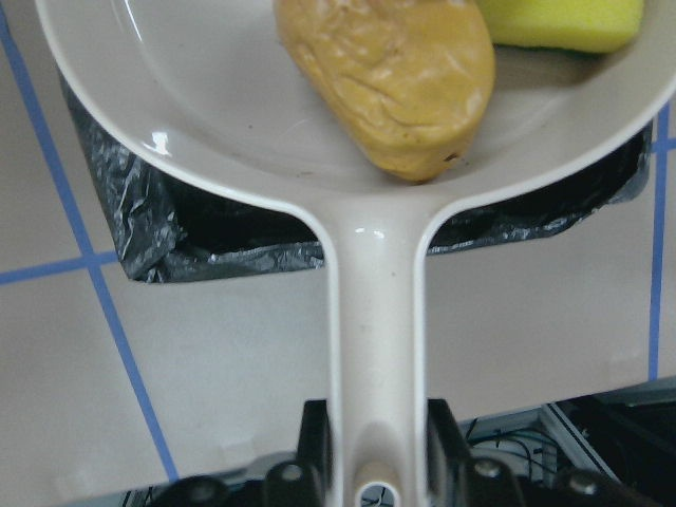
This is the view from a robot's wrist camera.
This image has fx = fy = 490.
- Range to the spot at <203, 163>? Measure in centimeters. Tell me briefly.
- Roughly 16.3cm.
- Tell me if the spot at <158, 257> is beyond 10cm from the camera.
- Yep.
- Give an estimate of the distance between the spot at <544, 94> and the spot at <283, 133>. Measure in centimeters. Tell me briefly.
- About 10.7cm.
- Is the spot at <492, 488> nearer the camera than the spot at <408, 72>, or is it the reverse? Tell me briefly.
- The spot at <492, 488>, by the look of it.
